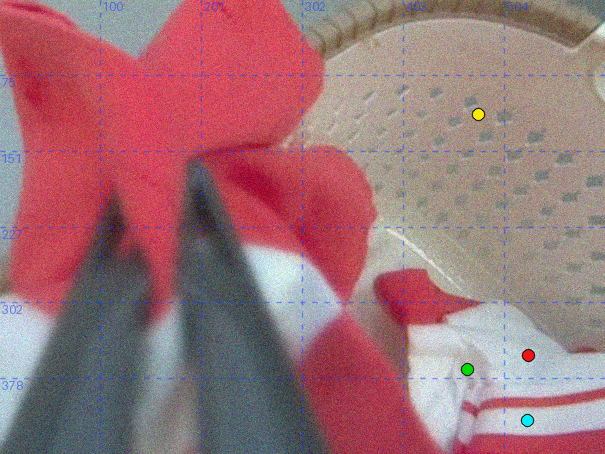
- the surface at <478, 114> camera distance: 246 millimeters
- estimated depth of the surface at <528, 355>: 272 millimeters
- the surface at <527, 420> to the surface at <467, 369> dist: 24 millimeters
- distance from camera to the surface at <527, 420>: 251 millimeters
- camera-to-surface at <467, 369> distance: 259 millimeters
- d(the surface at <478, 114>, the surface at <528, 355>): 96 millimeters
